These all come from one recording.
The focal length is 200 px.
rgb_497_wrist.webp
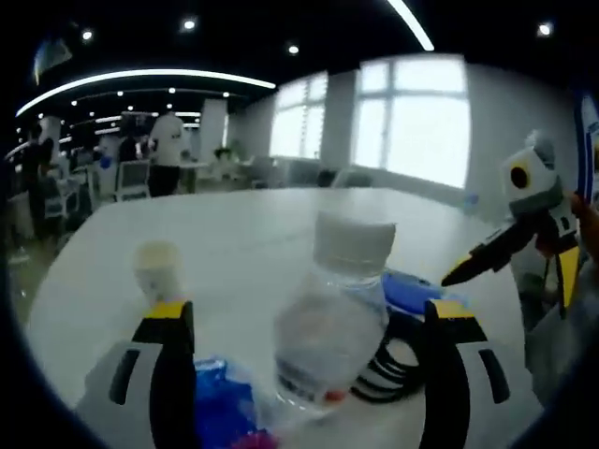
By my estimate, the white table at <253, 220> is 0.57 m from the camera.
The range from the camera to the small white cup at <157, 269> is 0.16 m.
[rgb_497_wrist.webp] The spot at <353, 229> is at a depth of 0.07 m.
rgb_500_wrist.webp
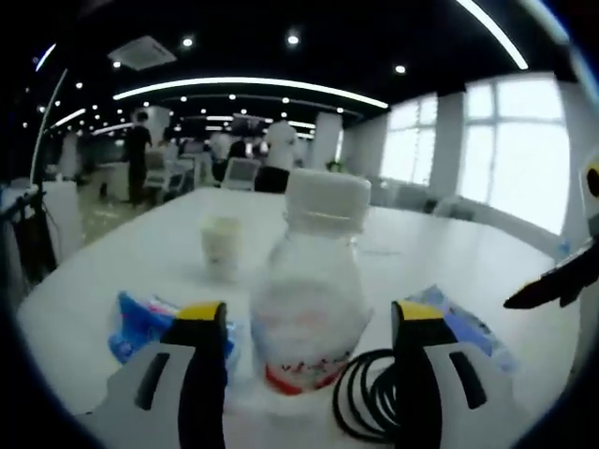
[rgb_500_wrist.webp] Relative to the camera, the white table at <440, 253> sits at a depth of 0.50 m.
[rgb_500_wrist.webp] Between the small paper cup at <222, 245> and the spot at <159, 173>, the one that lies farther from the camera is the spot at <159, 173>.
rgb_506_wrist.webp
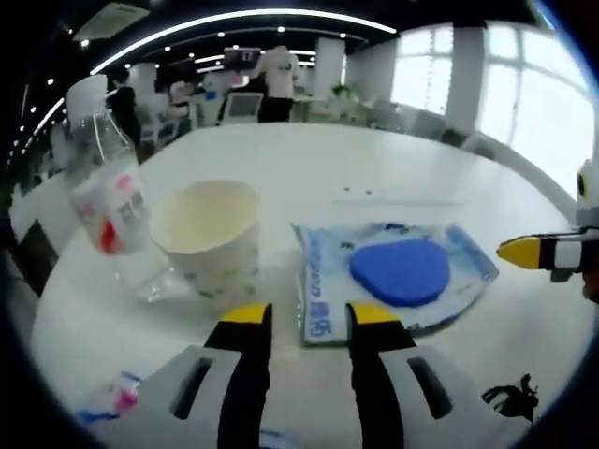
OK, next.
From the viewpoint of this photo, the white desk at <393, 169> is 0.40 m away.
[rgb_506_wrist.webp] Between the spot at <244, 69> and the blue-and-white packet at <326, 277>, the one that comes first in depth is the blue-and-white packet at <326, 277>.
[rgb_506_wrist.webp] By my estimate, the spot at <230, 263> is 0.10 m from the camera.
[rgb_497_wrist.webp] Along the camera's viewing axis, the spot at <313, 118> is 3.35 m out.
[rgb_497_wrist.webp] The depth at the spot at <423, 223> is 0.75 m.
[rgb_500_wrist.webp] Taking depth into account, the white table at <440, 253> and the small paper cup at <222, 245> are 0.58 m apart.
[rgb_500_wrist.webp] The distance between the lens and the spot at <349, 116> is 5.48 m.
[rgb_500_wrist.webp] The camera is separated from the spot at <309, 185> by 0.08 m.
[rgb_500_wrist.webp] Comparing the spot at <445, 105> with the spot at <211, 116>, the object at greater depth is the spot at <211, 116>.
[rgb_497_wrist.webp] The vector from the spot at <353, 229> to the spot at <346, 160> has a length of 3.06 m.
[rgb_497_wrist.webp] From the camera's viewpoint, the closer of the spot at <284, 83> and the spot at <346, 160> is the spot at <346, 160>.
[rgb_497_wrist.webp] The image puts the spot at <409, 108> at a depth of 2.02 m.
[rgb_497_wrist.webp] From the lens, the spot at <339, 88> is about 2.77 m away.
